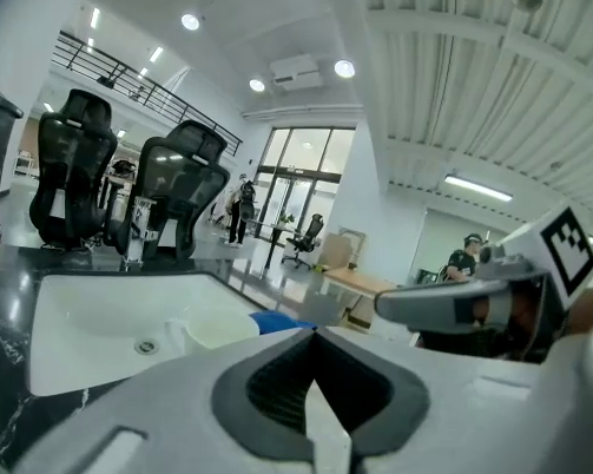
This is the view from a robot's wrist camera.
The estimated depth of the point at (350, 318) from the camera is 228 cm.
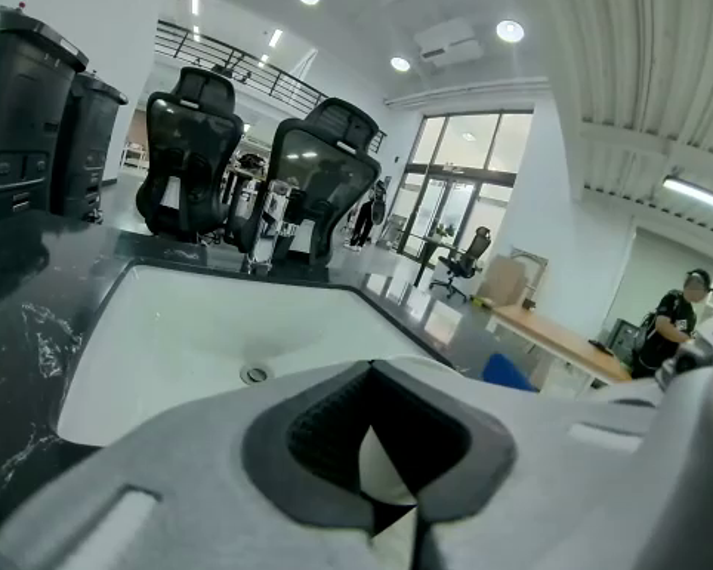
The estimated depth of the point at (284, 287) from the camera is 42 cm.
